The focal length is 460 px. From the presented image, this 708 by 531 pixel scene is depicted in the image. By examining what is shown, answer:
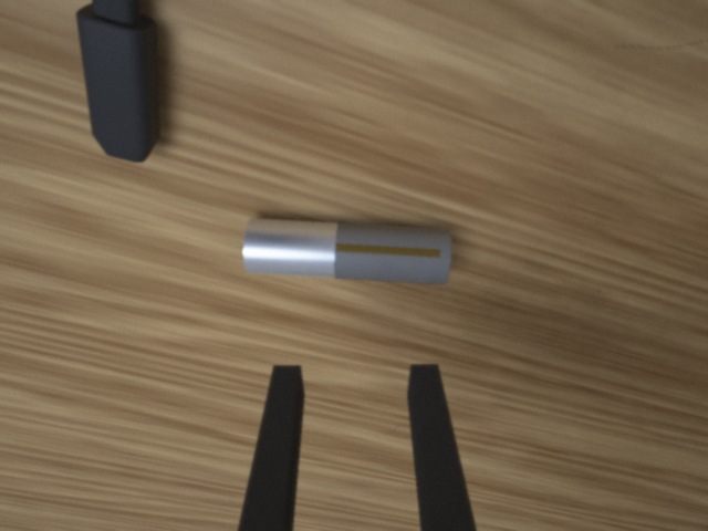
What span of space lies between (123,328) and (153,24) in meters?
0.14

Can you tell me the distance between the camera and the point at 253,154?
0.460ft

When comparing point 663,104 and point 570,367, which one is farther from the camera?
point 570,367

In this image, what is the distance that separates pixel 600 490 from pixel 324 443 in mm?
174

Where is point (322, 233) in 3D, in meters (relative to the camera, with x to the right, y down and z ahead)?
(-0.010, -0.010, 0.145)

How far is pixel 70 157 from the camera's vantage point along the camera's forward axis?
0.14 meters

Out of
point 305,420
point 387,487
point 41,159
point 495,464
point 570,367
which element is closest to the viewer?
point 41,159

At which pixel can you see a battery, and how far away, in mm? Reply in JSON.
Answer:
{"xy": [347, 251], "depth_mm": 143}

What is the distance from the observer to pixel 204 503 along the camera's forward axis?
34.0cm

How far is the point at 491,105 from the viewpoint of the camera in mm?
126

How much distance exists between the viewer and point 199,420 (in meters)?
0.26

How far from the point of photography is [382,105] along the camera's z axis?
12.8 centimetres

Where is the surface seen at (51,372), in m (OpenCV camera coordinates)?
(-0.150, 0.053, 0.230)

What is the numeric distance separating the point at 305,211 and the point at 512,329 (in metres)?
0.10

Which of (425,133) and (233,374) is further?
(233,374)

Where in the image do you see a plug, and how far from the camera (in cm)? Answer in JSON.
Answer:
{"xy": [121, 76], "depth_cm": 11.4}

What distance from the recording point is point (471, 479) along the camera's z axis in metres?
0.29

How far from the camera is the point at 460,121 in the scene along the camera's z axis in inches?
5.10

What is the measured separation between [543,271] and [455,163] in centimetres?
5.7
